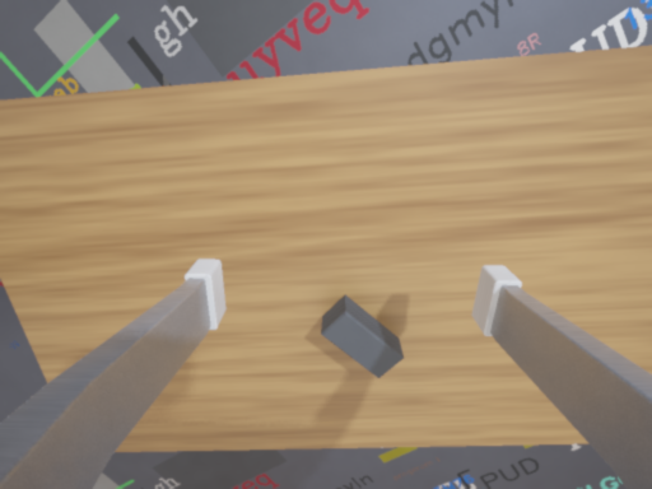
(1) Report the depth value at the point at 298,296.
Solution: 21.6 cm
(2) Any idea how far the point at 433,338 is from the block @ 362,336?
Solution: 5.3 cm
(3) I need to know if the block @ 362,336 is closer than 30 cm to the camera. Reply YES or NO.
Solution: YES
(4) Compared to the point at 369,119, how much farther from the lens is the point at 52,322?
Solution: 5.3 cm
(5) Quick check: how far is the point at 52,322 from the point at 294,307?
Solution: 15.7 cm
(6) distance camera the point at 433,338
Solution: 22.3 cm
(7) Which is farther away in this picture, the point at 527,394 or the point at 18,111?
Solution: the point at 527,394
